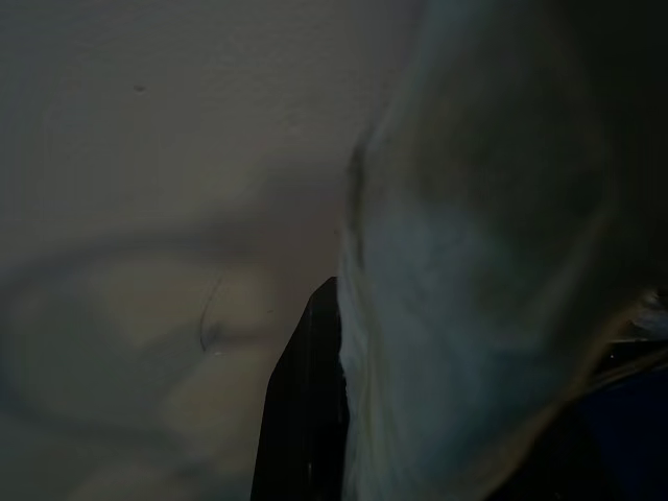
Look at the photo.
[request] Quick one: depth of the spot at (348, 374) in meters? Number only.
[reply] 0.074
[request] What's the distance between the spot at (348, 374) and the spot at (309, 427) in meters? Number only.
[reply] 0.011
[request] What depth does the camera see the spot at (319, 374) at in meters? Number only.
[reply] 0.071
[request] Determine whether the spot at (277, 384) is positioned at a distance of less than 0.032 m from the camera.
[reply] no
